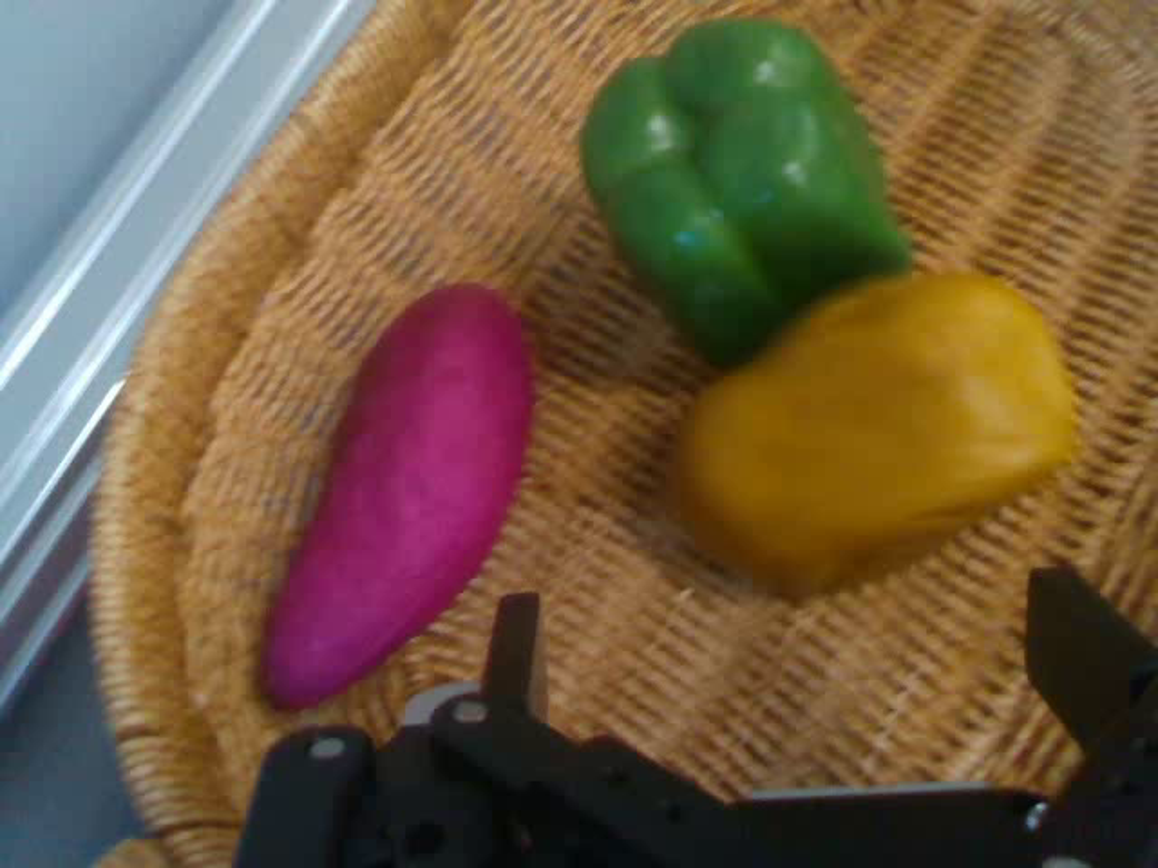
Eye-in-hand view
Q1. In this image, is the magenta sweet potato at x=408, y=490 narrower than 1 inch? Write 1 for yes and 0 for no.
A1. 0

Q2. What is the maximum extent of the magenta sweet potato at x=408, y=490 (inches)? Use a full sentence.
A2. The span of the magenta sweet potato at x=408, y=490 along its longest direction is 4.1 inches.

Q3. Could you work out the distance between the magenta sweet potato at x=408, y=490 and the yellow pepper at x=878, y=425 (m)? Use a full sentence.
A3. The distance of the magenta sweet potato at x=408, y=490 from the yellow pepper at x=878, y=425 is about 0.105 meters.

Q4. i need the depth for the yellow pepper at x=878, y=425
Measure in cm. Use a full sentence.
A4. The depth of the yellow pepper at x=878, y=425 is 23.2 centimeters.

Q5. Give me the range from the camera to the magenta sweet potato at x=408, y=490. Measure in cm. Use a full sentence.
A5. Measured from the camera, the magenta sweet potato at x=408, y=490 is 25.0 centimeters away.

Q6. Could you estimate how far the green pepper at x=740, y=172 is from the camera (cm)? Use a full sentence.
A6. The green pepper at x=740, y=172 has a depth from the camera of 23.3 centimeters.

